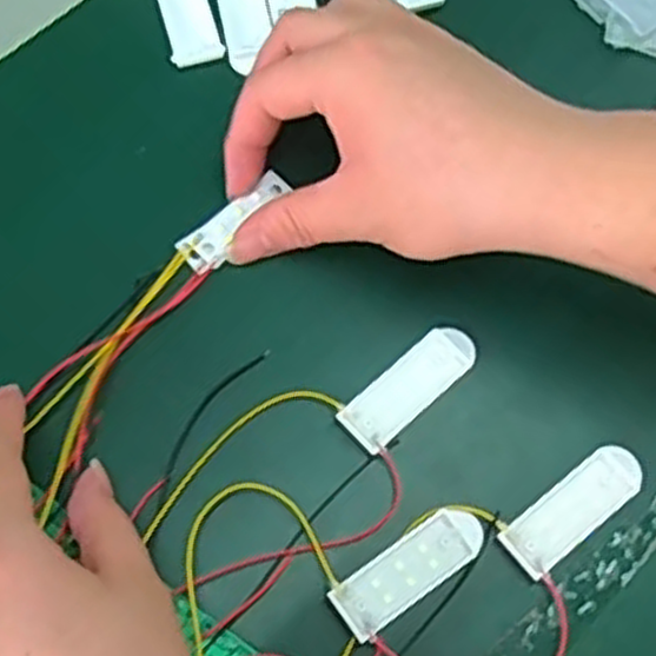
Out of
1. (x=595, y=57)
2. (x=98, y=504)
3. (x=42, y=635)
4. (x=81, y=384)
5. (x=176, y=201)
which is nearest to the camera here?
(x=42, y=635)

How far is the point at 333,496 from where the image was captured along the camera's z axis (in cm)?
32.4

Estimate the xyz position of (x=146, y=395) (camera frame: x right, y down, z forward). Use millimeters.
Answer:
(-66, 25, 329)

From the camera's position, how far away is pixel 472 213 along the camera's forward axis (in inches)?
11.76

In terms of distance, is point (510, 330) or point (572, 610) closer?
point (572, 610)

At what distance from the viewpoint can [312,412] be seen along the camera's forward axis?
33.4cm

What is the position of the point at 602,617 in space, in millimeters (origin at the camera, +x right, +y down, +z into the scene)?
(95, 100, 312)

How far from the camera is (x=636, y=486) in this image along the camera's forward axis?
1.063 ft

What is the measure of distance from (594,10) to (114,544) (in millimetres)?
297

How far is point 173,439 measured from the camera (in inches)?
12.70

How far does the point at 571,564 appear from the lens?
316 mm

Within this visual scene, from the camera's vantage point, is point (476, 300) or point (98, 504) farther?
point (476, 300)

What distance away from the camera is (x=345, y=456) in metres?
0.329

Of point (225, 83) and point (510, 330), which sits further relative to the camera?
point (225, 83)

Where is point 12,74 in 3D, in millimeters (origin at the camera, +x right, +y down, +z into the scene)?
(-131, -105, 378)

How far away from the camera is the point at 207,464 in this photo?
1.066 feet

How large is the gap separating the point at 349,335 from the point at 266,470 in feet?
0.196

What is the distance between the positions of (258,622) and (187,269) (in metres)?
0.135

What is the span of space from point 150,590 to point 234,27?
0.239 m

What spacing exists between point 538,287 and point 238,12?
17.3 centimetres

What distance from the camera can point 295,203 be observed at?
33.7 cm

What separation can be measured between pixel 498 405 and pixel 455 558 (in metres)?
0.060

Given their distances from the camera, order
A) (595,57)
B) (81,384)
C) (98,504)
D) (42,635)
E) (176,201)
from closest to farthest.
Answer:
1. (42,635)
2. (98,504)
3. (81,384)
4. (176,201)
5. (595,57)
